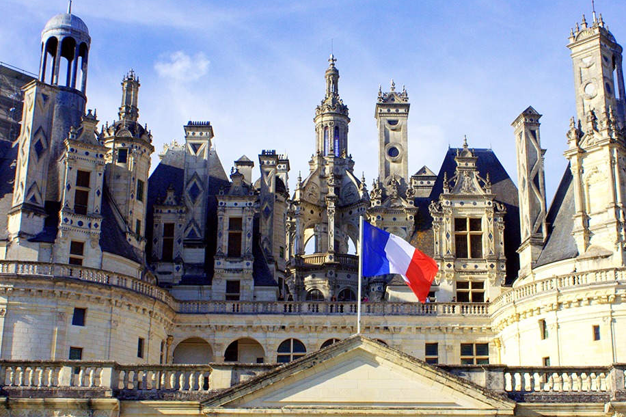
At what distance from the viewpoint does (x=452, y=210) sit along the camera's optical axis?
1641 inches

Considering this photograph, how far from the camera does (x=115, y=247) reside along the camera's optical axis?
38.0 metres

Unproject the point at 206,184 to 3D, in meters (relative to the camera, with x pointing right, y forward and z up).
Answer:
(-5.34, 44.84, 1.18)

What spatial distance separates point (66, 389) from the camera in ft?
72.0

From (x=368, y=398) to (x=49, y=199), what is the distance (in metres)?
20.8

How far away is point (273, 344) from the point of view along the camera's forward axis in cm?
3950

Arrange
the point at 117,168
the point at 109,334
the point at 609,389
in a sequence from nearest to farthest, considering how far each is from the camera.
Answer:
the point at 609,389 < the point at 109,334 < the point at 117,168

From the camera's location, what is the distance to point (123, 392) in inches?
872

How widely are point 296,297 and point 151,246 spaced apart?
1054 centimetres

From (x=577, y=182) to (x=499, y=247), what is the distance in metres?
5.48

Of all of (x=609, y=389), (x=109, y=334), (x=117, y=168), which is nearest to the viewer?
(x=609, y=389)

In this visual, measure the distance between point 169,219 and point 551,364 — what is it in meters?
19.6

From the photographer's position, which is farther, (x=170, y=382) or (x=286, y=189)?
(x=286, y=189)

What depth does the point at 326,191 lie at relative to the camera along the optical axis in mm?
60101

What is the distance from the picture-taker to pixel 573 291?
3395cm

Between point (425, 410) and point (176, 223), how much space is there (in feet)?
78.7

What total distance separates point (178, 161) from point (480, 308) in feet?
59.4

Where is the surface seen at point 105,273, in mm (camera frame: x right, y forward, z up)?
(-8210, 35429, -2559)

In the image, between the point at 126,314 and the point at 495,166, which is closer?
the point at 126,314

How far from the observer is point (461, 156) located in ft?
141

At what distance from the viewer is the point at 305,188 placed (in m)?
58.4

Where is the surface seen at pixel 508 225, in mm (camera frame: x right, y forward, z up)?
(9531, 42985, -848)

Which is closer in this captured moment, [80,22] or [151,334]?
[151,334]
